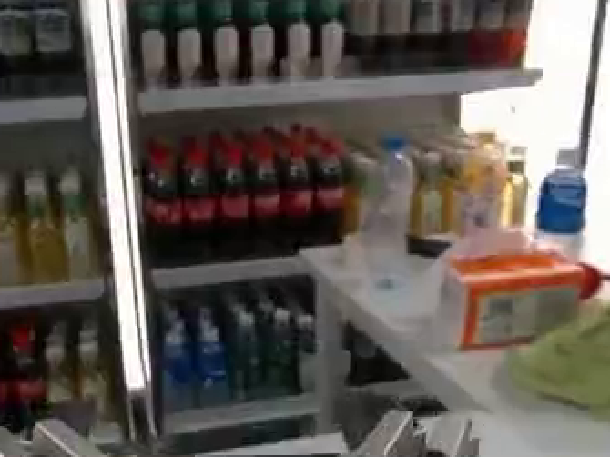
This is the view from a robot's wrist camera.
<question>Next: the spot at (454, 42) or the spot at (110, 111), which is closer to the camera?</question>
<answer>the spot at (110, 111)</answer>
<question>What's the difference between how far the spot at (359, 121) is and how far the spot at (241, 399) is from the camera (centimetres)?</question>
<answer>34 cm</answer>
<question>In this picture, how far from the camera is the spot at (365, 172) (centimetres)?</question>
<answer>133 cm</answer>
<question>Is the spot at (4, 166) less than 92 cm away from where the picture was taken? Reply YES or NO.</question>
<answer>NO</answer>
<question>Let me know the depth of the spot at (166, 406). Report lengths in centimetres.</question>
<answer>125 cm</answer>
